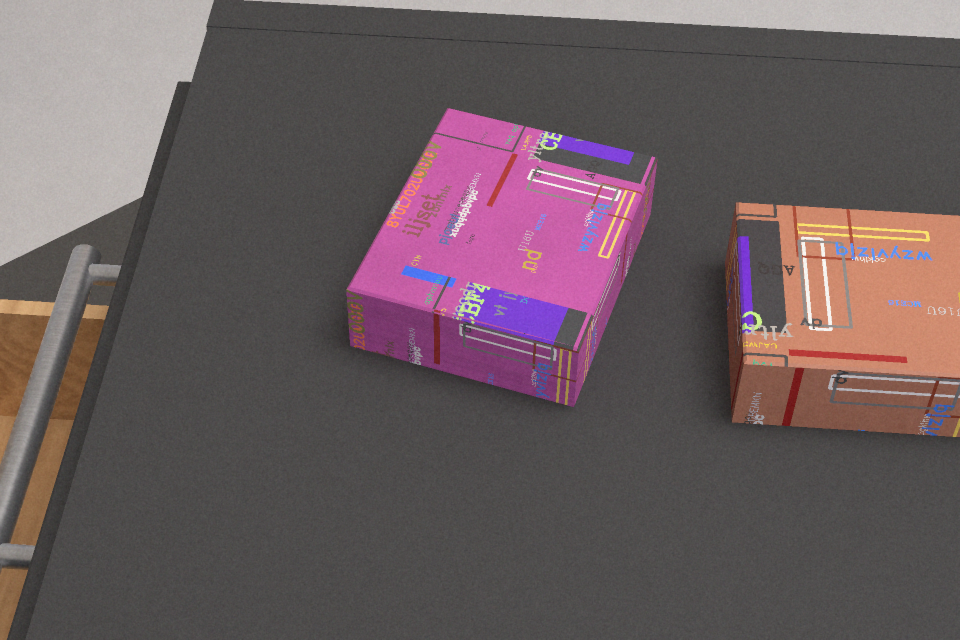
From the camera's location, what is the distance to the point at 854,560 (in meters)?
0.441

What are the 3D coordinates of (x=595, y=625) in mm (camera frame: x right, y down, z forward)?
(31, 81, 426)

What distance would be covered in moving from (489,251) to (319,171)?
0.089 metres

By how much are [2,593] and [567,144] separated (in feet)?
1.097

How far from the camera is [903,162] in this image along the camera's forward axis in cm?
55.2

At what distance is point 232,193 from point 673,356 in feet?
0.519

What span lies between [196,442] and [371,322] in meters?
0.062

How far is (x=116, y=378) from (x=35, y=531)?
252mm

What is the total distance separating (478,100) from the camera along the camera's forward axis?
1.872 feet

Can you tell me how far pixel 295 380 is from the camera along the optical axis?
1.581ft

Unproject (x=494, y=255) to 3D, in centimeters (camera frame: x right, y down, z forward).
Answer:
(0.4, -1.9, 48.1)

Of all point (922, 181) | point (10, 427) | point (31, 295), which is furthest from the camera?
point (31, 295)

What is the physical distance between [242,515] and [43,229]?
1.647 meters

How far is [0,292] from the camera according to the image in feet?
3.217

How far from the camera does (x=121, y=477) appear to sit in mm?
457

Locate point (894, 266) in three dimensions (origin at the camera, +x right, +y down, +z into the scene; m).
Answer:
(0.123, -0.016, 0.479)

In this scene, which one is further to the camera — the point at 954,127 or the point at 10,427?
the point at 10,427

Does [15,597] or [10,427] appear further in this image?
[10,427]

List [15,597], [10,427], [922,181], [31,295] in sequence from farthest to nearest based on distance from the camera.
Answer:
[31,295]
[10,427]
[15,597]
[922,181]

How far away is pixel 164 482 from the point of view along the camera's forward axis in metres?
0.456

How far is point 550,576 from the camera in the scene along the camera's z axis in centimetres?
43.7

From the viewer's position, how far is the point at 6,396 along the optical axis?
0.739 metres

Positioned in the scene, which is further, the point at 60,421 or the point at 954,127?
the point at 60,421
